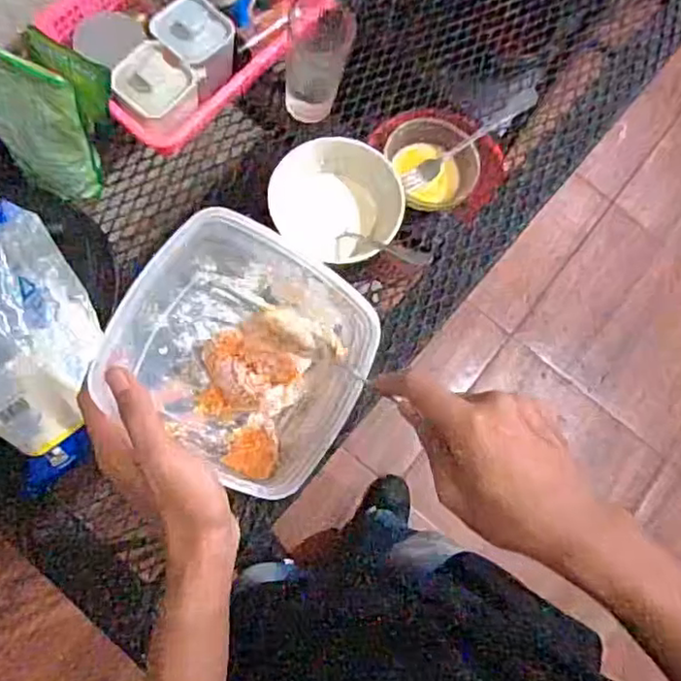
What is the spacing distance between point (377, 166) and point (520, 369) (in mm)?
983

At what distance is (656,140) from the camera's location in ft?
5.911

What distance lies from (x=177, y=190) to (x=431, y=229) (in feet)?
1.071

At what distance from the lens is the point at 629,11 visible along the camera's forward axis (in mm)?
978

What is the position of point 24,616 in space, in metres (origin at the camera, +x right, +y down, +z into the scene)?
(-0.686, 0.599, 1.311)

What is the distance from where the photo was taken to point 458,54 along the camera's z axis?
91.4cm

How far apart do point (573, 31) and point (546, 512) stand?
2.739 feet

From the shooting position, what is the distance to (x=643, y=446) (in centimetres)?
161.7

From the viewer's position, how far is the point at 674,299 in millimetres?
1798

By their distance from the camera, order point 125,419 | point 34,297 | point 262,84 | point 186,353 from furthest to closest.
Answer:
point 262,84, point 34,297, point 186,353, point 125,419

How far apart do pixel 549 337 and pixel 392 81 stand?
983 mm

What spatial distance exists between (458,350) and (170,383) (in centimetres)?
120.3

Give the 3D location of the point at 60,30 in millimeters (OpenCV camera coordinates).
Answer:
(-345, -378, 768)

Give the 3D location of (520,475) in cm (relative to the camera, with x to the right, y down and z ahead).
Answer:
(9.8, 7.6, 35.8)

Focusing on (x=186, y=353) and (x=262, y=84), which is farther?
(x=262, y=84)

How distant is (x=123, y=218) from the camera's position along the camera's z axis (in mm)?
787

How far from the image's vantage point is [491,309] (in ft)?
5.323

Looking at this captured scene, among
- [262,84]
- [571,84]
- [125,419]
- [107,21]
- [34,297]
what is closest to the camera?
[125,419]

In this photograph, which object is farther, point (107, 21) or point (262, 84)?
point (262, 84)

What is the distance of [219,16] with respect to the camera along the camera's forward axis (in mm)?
766

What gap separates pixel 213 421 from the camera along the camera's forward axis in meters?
0.468

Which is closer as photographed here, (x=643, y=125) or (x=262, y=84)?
(x=262, y=84)

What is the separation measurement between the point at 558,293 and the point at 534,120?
2.896 feet
